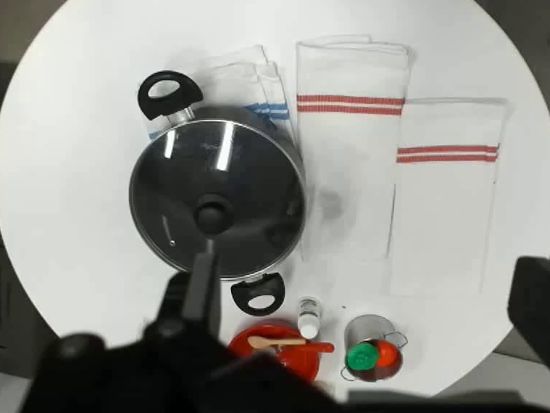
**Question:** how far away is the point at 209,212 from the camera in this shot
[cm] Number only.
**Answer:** 67.0

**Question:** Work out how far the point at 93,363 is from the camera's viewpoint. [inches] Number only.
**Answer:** 4.1

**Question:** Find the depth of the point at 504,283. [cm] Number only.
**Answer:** 88.7

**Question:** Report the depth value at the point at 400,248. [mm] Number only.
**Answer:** 870

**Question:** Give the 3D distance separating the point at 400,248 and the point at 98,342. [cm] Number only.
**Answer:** 79.8

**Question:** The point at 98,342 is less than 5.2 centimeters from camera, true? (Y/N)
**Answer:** N.

